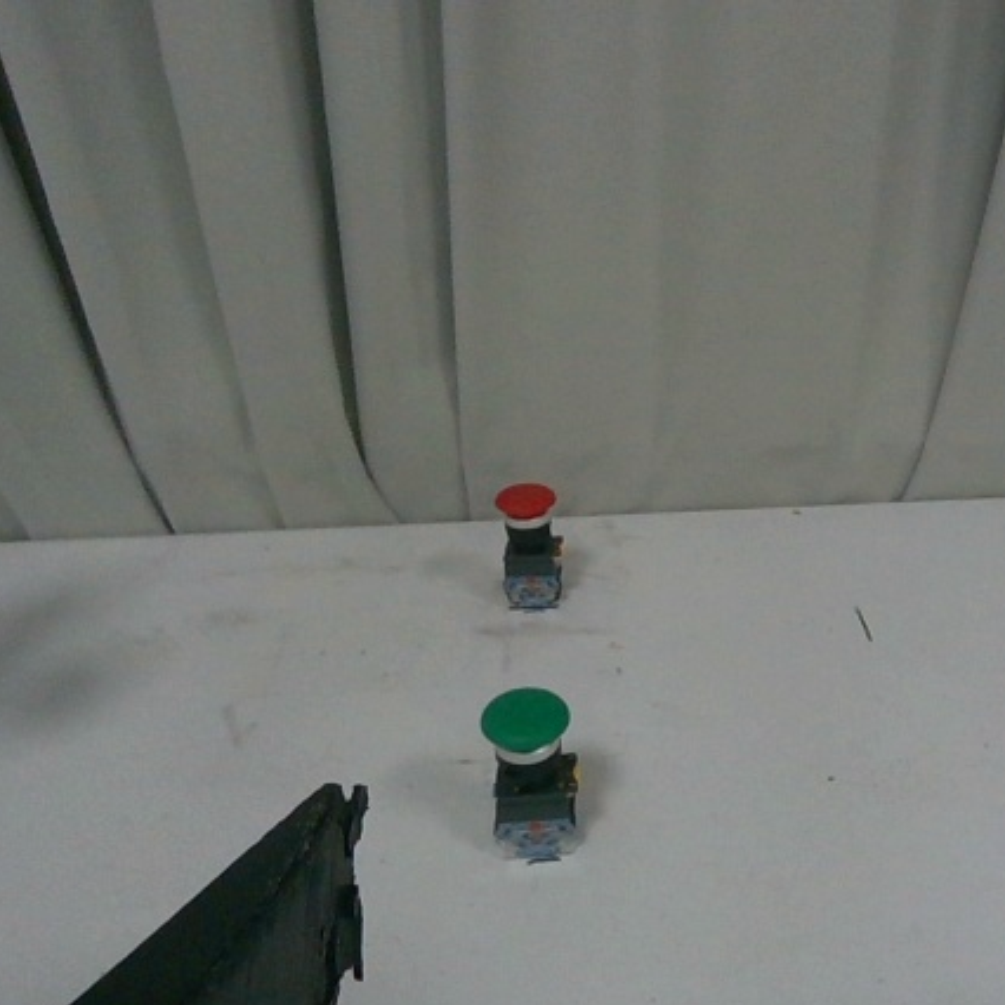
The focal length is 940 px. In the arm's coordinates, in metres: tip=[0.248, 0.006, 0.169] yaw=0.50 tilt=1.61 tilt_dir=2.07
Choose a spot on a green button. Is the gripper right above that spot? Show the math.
Green button: pixel (529, 765)
Where the gripper would land: below the picture
Gap right in the picture ~ -0.056 m
Gap up in the picture ~ 0.245 m
Picture right, in the arm's axes = (cos(yaw), sin(yaw)) = (cos(0.50), sin(0.50)) = (0.878, 0.479)
Picture up, in the arm's axes = (-sin(yaw), cos(yaw)) = (-0.479, 0.878)
Move = gap right * picture right + gap up * picture up = -0.056 * (0.878, 0.479) + 0.245 * (-0.479, 0.878) = (-0.167, 0.188) m
Goal = tip + move = (0.248, 0.006) + (-0.167, 0.188) = (0.081, 0.194) m
Length of the move = sqrt((-0.167)**2 + 0.188**2) = 0.251 m
Lined up (within 0.02 m)? 0.251 >= 0.02, so no
